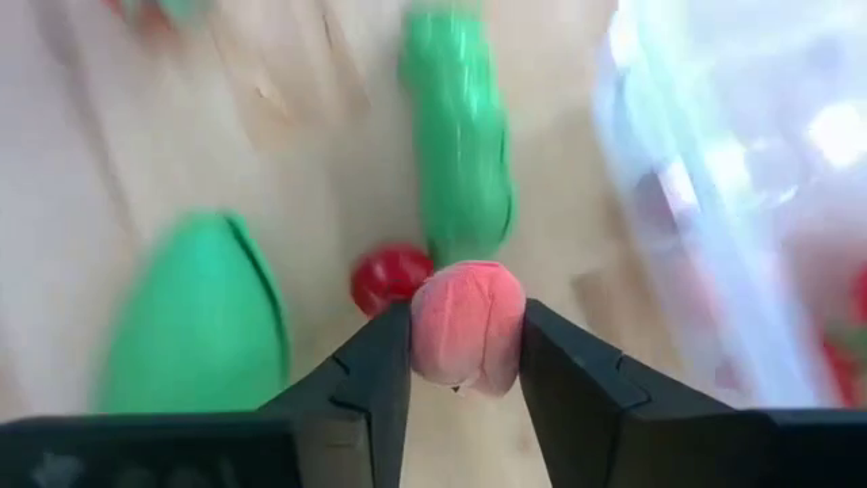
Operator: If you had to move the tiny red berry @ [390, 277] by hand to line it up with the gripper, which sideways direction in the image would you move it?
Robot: Right
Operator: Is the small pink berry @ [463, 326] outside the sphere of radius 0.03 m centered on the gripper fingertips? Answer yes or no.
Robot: No
